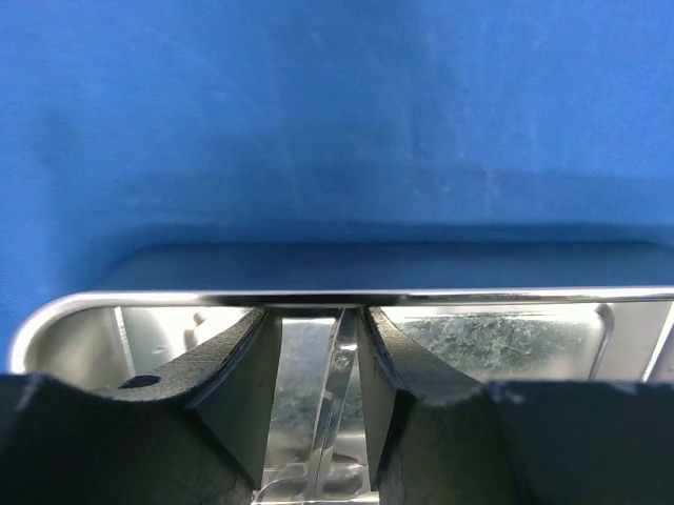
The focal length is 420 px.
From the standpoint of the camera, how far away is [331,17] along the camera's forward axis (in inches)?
4.56

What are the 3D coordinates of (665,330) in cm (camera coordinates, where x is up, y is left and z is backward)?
(-3.0, -13.5, -16.7)

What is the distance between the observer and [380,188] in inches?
5.45

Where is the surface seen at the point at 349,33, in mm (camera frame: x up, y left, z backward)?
(64, -4, -118)

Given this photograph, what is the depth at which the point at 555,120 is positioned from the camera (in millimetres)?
131

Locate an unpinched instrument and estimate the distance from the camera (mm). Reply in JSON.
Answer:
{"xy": [339, 421], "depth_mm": 182}

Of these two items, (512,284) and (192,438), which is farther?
(512,284)

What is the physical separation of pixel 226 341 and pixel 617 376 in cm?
17.2

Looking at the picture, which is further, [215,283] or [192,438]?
[215,283]

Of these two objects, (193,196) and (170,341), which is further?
(170,341)

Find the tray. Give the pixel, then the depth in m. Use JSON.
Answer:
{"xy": [158, 300], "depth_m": 0.108}

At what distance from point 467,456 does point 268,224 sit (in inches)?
4.52

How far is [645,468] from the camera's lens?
0.095 feet

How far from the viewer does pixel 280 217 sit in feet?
0.462

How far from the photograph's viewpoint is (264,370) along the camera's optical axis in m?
0.108

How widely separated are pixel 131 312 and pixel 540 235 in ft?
0.506

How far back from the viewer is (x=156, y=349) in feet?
0.535

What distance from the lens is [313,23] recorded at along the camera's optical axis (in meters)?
0.116

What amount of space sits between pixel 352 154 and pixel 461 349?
93 millimetres
